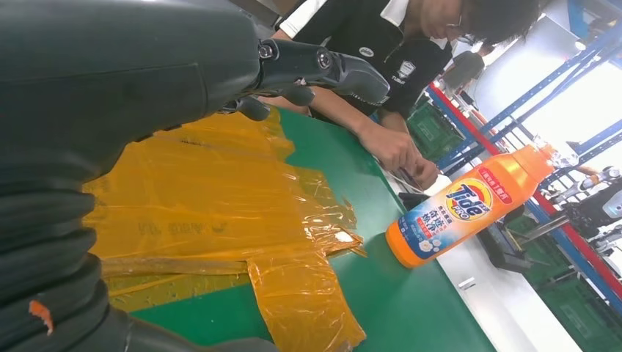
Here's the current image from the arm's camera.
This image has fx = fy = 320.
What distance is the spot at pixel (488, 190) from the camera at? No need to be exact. roughly 46 centimeters
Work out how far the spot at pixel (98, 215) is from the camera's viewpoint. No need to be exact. roughly 27 centimeters
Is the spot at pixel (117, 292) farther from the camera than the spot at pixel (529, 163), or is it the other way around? the spot at pixel (529, 163)
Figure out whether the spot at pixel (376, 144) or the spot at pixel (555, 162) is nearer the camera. the spot at pixel (555, 162)
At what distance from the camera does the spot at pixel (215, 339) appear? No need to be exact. roughly 27 centimeters
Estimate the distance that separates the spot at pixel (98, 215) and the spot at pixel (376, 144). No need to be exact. roughly 58 centimeters
